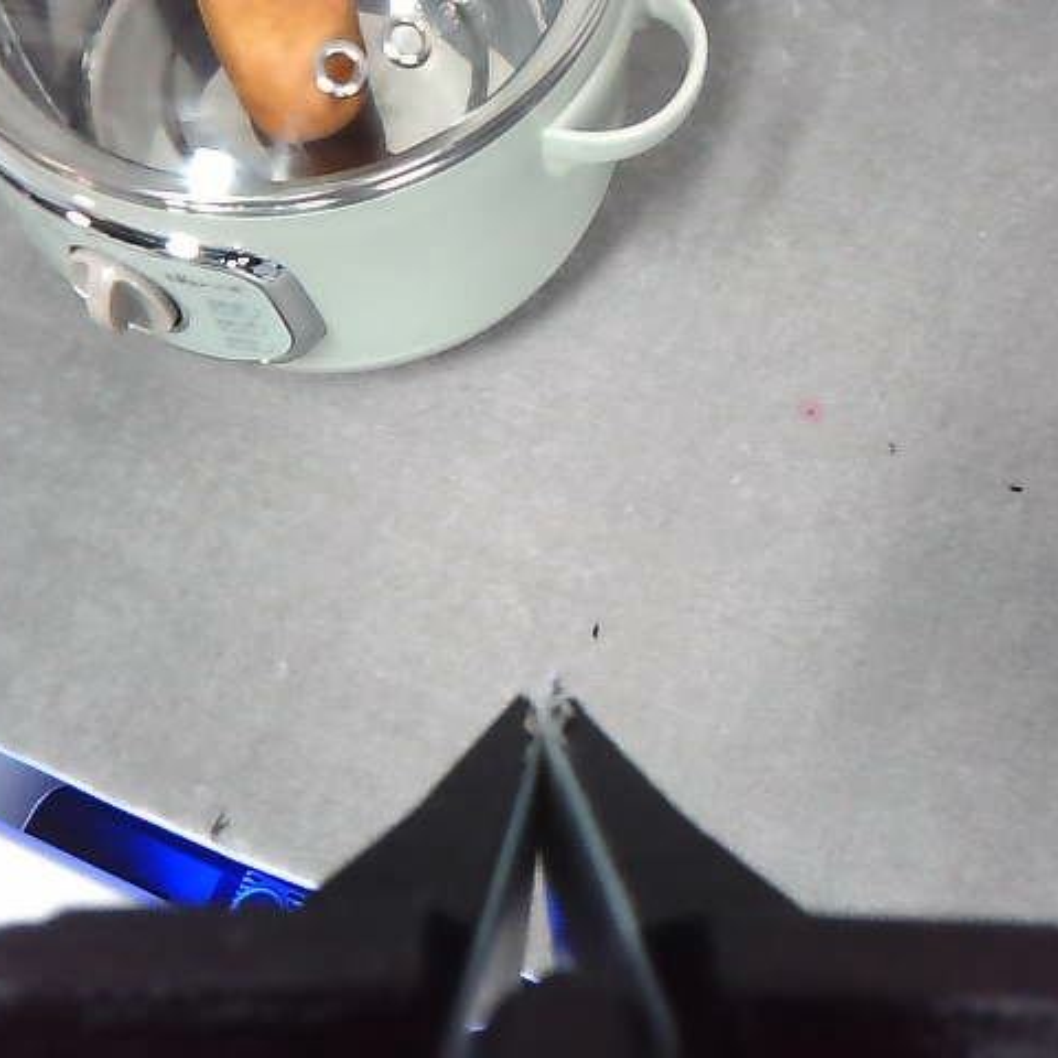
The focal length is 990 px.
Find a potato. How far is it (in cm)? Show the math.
Pixel: (274, 62)
Edge pixels: (225, 72), (360, 72)
Size in the image = 360 - 225 = 135 px
Actual size ≈ 5.0 cm
Distance from the camera = focal length × actual size / size in the image = 990 × 5.0 / 135 = 36.7 cm
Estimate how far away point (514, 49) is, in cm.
42.9
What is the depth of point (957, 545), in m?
0.411
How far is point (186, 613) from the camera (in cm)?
40.2
